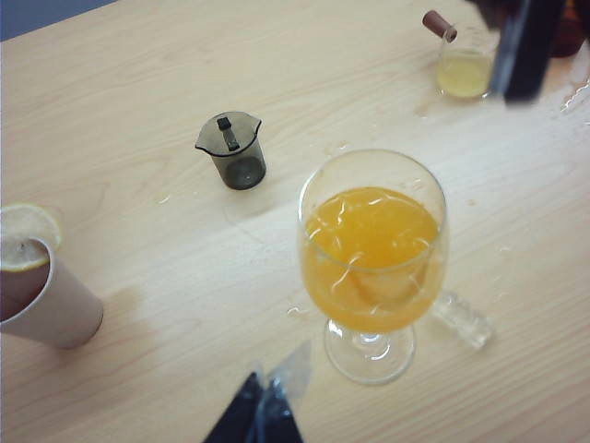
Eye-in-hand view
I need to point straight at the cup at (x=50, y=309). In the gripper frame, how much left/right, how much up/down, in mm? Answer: 187 mm to the left / 136 mm down
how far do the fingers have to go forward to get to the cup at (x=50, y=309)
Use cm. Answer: 18.4 cm
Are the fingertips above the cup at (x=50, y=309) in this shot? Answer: no
